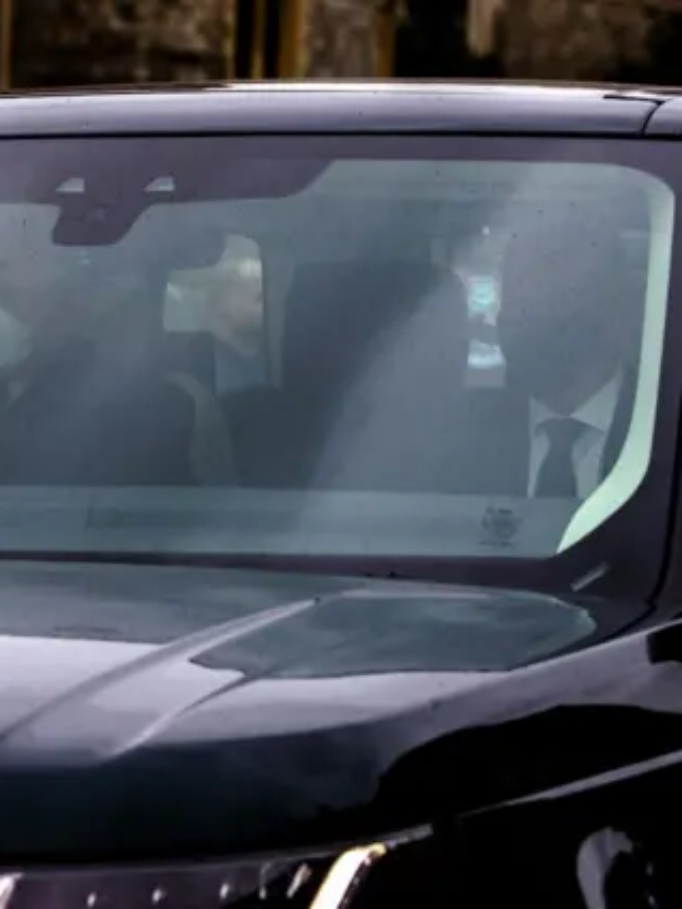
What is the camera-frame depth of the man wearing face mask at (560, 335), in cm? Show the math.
Opposite edges: (573, 205), (546, 497)
Actual size parallel to the image plane ≈ 28.8 cm
Size in pixels = √((573 - 546)² + (497 - 205)²) = 293 px
Focal length ≈ 8380 px
Distance = focal length × actual size / size in pixels = 8380 × 28.8 / 293 = 823.7 cm
